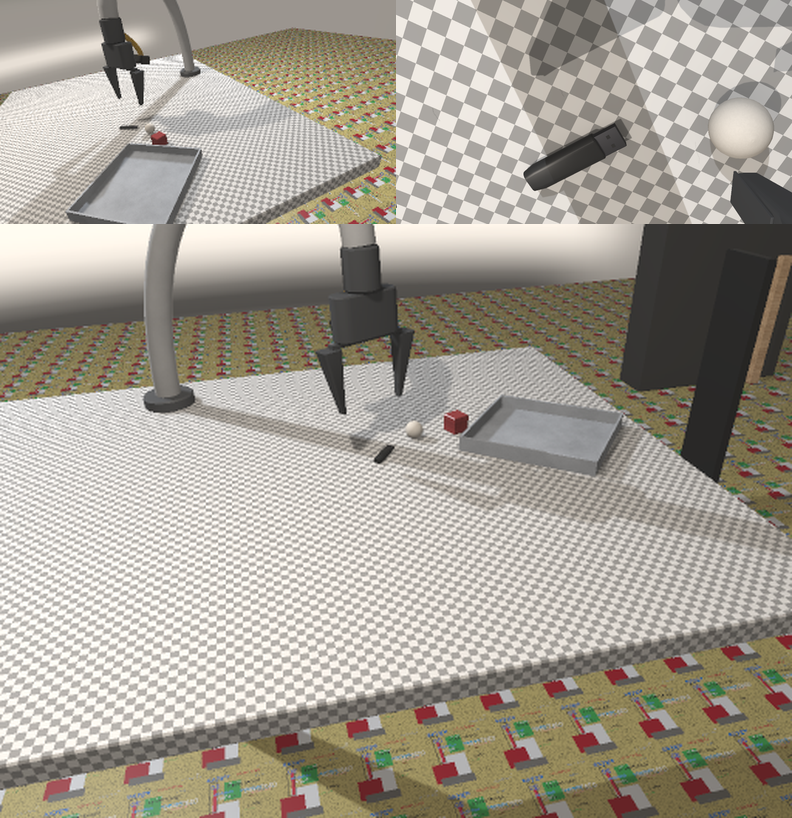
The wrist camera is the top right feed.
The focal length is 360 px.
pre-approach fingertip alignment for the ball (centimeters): 7 to the right and 0 up
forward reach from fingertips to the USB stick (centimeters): 7
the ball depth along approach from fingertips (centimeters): 5
